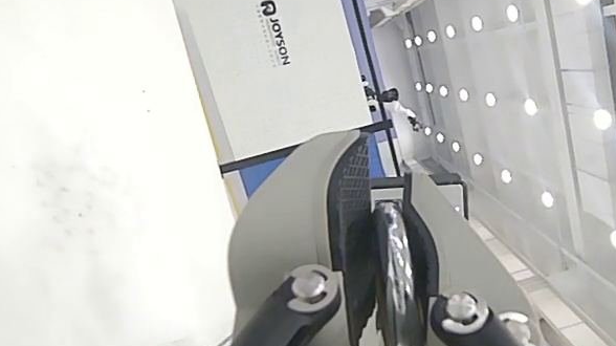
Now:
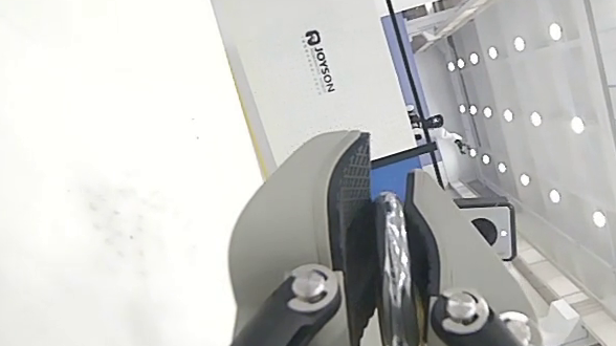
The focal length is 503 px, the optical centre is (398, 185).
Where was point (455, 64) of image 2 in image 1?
[412, 41]
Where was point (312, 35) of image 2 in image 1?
[268, 5]
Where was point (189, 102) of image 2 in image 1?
[140, 72]
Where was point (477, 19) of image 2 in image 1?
out of view
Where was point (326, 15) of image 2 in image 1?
out of view
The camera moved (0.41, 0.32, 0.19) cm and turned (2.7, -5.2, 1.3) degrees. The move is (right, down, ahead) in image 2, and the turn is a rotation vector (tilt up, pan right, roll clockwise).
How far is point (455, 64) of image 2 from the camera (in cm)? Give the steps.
Match in image 1: (412, 41)
Lens distortion: small
With the camera's turn undone = (412, 41) rotated by (-2.7, 5.2, -1.3) degrees = (454, 65)
Parallax in x = 454 - 455 = -1 px, too small to triangulate
Depth ≈ 719.3 cm
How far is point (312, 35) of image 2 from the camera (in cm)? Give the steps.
Match in image 1: (268, 5)
Lens distortion: small
With the camera's turn undone = (268, 5) rotated by (-2.7, 5.2, -1.3) degrees = (314, 37)
Parallax in x = 314 - 312 = 2 px, too small to triangulate
Depth ≈ 323.3 cm
